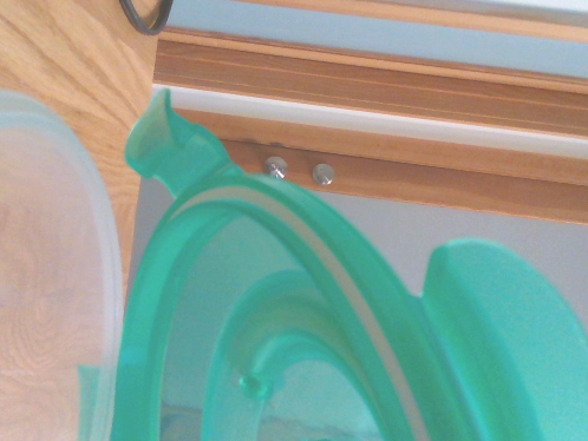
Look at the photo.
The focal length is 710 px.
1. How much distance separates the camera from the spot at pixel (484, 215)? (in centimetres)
267.4cm
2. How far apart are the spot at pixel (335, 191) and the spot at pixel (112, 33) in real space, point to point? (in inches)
85.9in
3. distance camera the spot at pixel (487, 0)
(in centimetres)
91.3cm
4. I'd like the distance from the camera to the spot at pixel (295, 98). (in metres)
2.108m
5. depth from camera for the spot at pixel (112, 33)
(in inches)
16.6in
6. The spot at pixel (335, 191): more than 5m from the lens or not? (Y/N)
N
